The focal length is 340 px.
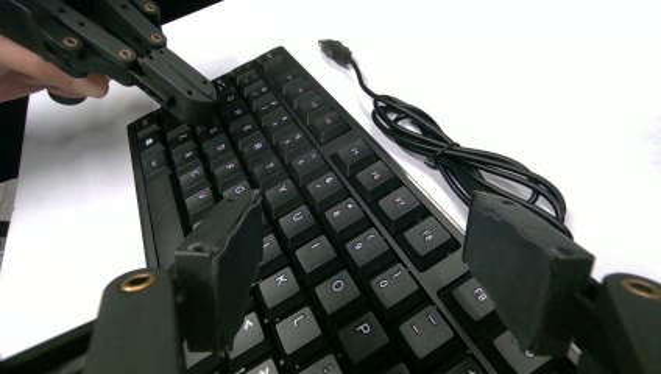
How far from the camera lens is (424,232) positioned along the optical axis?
13.2cm

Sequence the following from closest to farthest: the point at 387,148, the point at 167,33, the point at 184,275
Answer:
the point at 184,275 < the point at 387,148 < the point at 167,33

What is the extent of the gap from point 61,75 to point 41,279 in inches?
4.55

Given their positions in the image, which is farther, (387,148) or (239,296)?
(387,148)

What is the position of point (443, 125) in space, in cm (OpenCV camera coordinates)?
(6.6, -3.6, 19.5)

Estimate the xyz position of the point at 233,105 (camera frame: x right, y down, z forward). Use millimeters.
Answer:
(-62, -54, 218)

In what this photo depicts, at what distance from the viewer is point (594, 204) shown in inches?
5.79

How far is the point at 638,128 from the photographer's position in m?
0.166

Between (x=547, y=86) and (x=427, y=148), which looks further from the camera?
(x=547, y=86)

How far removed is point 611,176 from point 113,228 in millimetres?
265

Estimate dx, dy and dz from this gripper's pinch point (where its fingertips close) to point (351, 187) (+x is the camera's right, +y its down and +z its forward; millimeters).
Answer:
(1, -8, 46)

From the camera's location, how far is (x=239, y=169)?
0.181m

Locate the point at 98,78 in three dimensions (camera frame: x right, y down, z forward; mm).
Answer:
(-139, -66, 203)

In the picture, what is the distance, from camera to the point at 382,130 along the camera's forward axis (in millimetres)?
194

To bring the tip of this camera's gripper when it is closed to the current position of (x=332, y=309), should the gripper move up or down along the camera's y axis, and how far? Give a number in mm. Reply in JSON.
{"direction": "down", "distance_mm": 36}

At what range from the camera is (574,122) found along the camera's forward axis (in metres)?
0.176

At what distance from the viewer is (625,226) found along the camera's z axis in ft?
0.455

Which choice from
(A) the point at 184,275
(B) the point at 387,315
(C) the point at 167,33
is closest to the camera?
(A) the point at 184,275

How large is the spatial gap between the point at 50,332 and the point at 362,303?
0.158m

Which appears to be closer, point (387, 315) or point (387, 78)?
point (387, 315)

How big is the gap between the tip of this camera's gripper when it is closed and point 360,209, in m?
0.035

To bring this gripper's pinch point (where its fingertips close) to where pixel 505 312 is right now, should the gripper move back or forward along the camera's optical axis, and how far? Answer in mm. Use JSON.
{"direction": "back", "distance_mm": 34}

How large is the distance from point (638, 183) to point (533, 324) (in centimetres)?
12.8

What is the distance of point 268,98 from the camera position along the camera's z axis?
0.699 ft

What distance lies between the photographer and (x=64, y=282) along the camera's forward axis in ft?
0.601

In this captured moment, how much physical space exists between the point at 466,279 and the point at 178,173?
15.7cm

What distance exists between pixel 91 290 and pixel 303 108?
150 mm
